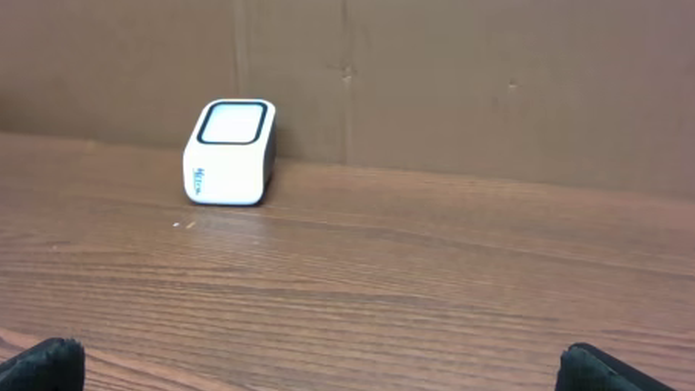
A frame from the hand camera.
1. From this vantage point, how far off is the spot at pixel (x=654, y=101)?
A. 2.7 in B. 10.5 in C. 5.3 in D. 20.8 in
D
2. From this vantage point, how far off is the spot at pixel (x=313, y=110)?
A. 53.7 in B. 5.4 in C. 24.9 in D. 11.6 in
C
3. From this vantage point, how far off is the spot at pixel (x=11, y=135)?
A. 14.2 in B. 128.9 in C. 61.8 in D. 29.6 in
D
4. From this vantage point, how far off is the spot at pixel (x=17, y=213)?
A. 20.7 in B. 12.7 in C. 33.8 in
A
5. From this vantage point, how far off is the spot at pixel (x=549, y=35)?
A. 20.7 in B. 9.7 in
A
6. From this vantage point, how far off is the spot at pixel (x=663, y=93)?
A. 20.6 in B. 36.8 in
A
